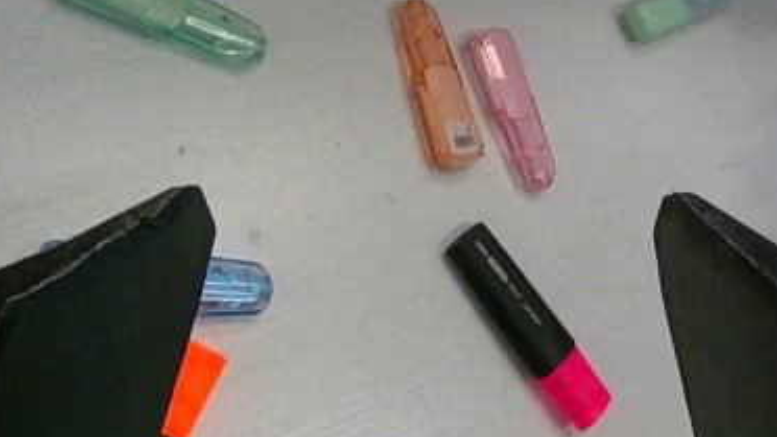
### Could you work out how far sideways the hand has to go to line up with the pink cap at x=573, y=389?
Right 0.057 meters.

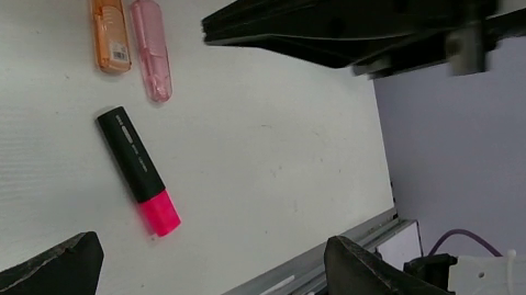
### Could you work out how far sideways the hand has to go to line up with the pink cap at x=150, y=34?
Left 0.059 meters.

